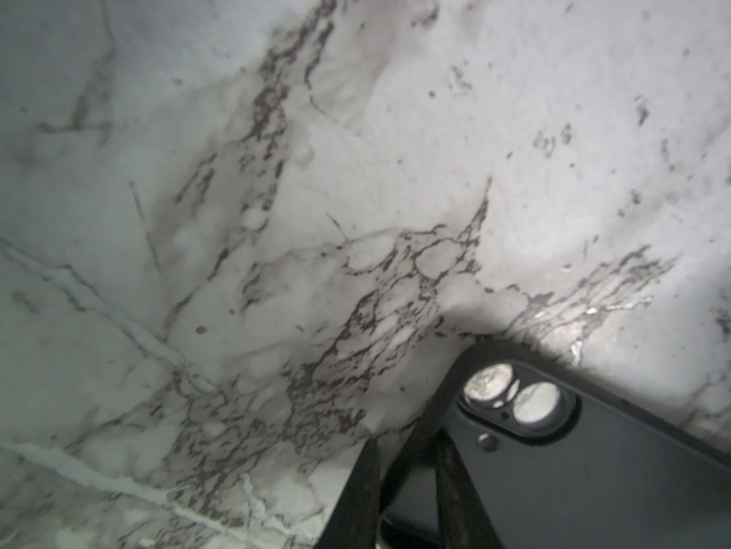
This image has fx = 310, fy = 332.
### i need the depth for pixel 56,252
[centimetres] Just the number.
9

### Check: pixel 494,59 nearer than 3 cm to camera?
nope

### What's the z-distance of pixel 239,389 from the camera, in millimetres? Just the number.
94

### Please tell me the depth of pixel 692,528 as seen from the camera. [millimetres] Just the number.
94

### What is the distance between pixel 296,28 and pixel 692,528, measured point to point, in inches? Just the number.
8

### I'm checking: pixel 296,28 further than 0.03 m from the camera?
yep

